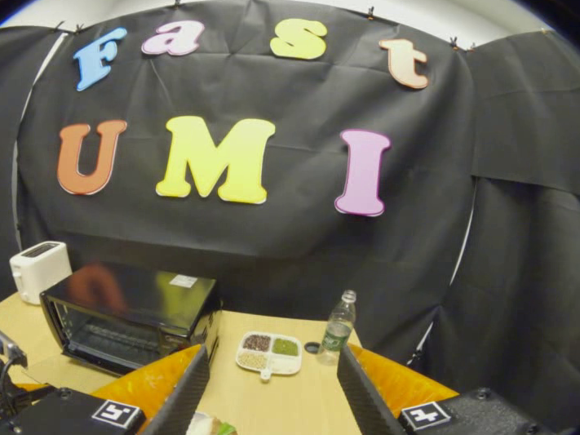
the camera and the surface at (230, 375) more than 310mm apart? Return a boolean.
true
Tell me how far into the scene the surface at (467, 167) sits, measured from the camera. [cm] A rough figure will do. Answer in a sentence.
The depth of the surface at (467, 167) is 73cm.
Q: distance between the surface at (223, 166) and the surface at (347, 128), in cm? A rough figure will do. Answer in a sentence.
Between the surface at (223, 166) and the surface at (347, 128), the distance is 38cm.
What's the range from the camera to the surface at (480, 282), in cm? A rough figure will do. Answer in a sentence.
The surface at (480, 282) appears at a camera distance of 63cm.
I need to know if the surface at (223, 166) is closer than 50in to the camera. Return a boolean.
true
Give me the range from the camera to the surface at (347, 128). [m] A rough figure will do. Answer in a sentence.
In camera coordinates, the surface at (347, 128) has a depth of 0.73m.
